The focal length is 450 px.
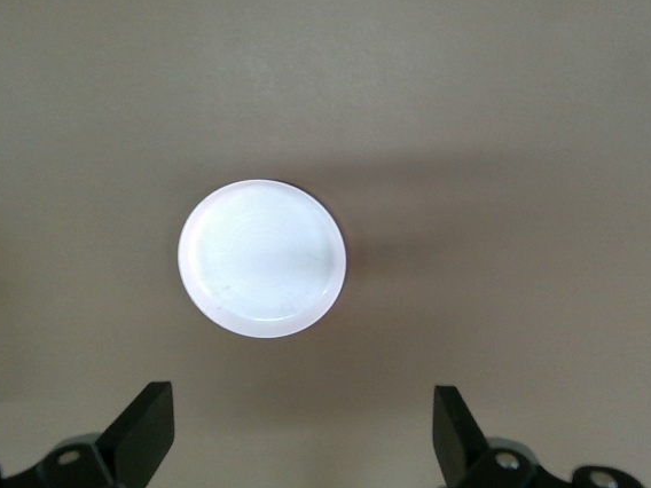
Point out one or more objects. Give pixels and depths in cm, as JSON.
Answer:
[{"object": "pink plate", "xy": [261, 258], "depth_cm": 51.0}]

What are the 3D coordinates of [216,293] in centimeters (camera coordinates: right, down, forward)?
(-12.7, 5.8, 52.0)

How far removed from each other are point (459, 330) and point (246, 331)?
25.1 cm

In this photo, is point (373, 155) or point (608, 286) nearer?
point (373, 155)

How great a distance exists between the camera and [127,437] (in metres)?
0.12

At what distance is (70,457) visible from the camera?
108 mm

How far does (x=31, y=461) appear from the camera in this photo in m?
0.60

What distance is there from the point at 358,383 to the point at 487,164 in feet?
0.99

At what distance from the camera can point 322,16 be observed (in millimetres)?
440

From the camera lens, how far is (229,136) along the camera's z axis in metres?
0.48

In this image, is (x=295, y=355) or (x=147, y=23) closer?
(x=147, y=23)

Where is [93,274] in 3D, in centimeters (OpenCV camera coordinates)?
(-27.2, 3.6, 52.5)

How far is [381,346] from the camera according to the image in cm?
53.8

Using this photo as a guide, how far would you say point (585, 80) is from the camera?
448mm

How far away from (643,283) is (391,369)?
1.025ft

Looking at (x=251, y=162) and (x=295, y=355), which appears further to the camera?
(x=295, y=355)

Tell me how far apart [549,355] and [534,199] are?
19.6 centimetres

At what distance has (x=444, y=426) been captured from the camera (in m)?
0.14
